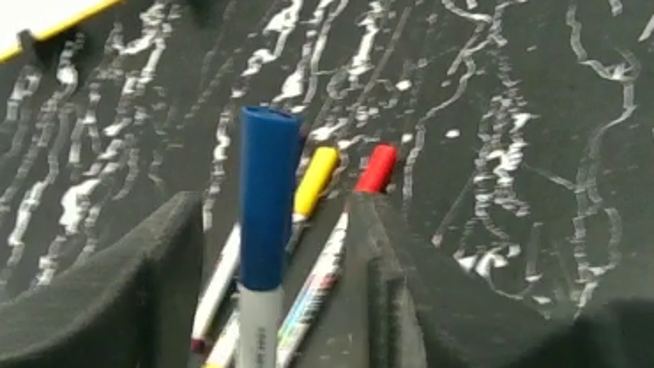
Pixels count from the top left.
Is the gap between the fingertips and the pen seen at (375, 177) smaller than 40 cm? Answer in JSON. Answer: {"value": true}
